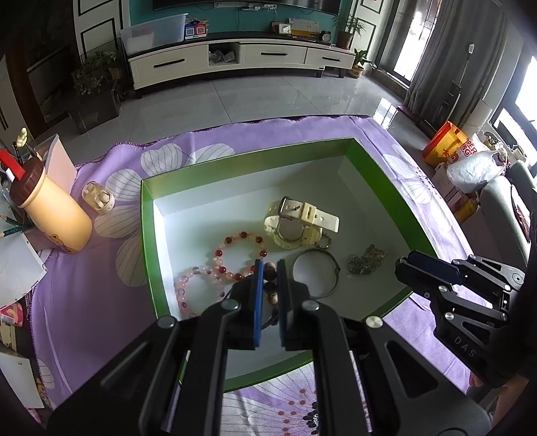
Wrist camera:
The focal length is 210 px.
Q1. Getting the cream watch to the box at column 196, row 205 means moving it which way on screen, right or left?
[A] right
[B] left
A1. [B]

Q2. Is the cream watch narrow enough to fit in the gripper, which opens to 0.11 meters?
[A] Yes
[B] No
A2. [A]

